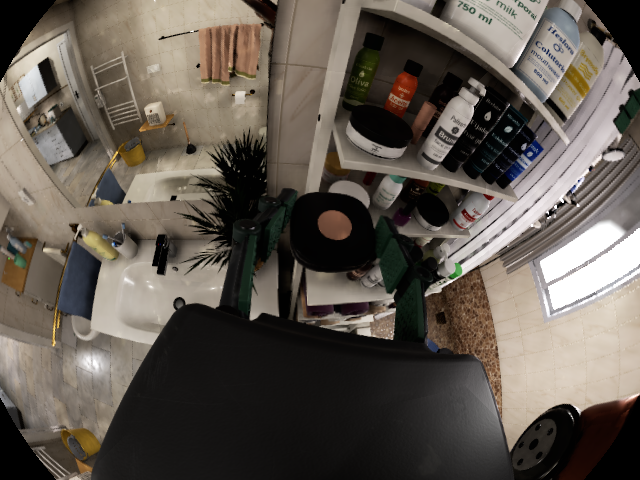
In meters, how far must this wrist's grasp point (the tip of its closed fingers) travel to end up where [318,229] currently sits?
0.014

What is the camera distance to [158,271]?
60.9cm

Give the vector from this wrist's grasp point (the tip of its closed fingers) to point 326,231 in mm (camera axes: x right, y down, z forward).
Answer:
(-7, 6, 1)

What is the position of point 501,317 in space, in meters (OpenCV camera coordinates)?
(1.353, 0.578, 1.123)

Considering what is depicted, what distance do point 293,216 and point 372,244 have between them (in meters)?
0.069

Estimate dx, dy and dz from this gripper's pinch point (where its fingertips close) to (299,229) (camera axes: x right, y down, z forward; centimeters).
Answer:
(-2.9, 0.4, -0.2)

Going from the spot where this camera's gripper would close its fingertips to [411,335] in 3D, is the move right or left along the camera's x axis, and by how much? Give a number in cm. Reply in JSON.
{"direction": "right", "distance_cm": 2.6}

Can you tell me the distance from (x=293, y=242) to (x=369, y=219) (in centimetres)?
7.1

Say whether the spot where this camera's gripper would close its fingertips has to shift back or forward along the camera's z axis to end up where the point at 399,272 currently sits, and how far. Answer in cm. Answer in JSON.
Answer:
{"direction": "back", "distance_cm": 4.8}

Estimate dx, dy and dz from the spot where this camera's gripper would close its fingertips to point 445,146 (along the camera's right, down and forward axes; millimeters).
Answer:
(154, -112, 63)

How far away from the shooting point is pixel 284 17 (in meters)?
0.199

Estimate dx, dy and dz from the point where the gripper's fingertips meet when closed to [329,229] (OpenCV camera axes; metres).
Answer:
(-0.005, 0.004, 0.003)

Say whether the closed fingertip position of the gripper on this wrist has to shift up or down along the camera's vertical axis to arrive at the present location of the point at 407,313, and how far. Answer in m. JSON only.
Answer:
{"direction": "down", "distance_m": 0.049}

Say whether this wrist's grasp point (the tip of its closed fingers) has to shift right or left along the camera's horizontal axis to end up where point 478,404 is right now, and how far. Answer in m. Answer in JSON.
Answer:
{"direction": "right", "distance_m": 0.028}

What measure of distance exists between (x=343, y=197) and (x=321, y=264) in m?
0.069

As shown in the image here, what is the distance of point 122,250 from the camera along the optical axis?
1.923 ft

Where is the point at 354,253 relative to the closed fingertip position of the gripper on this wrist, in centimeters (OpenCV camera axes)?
(1.4, 2.3, -0.3)

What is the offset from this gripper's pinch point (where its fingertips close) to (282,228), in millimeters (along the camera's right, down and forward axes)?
(-41, 4, -11)

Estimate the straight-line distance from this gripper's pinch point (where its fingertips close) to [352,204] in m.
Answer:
0.033

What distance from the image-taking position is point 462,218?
44.7 centimetres
